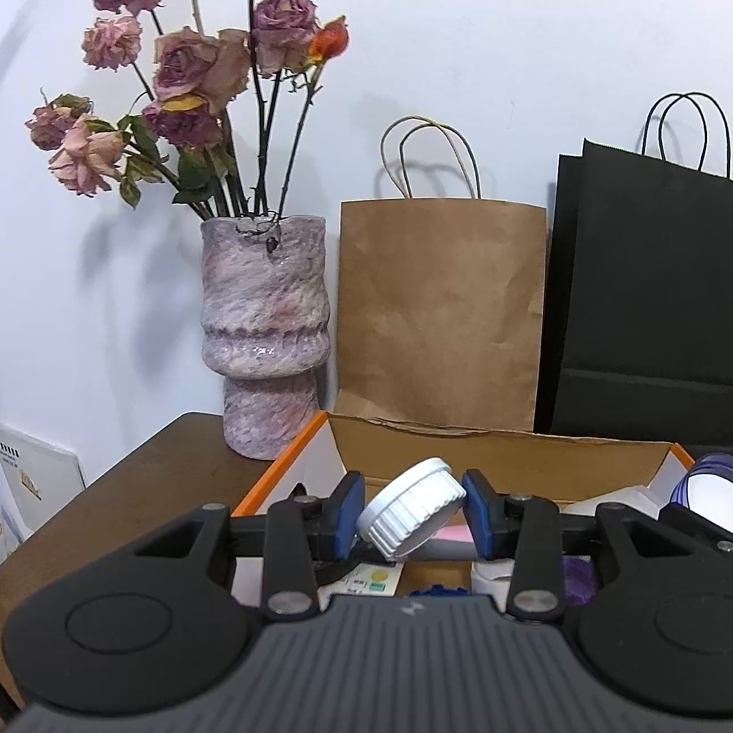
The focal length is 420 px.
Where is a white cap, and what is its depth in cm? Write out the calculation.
Pixel: (424, 497)
Edge pixels: (372, 543), (450, 474)
Size in pixels = sqrt((450 - 372)**2 + (543 - 474)**2) = 104 px
Actual size ~ 3.4 cm
Depth = focal length * actual size / size in pixels = 420 * 3.4 / 104 = 13.7 cm
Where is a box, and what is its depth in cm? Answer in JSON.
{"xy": [559, 469], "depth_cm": 36.1}
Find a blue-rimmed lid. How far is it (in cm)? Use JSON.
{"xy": [731, 469], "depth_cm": 17.0}
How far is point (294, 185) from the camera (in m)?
0.436
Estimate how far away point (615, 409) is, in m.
0.355
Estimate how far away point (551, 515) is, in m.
0.095
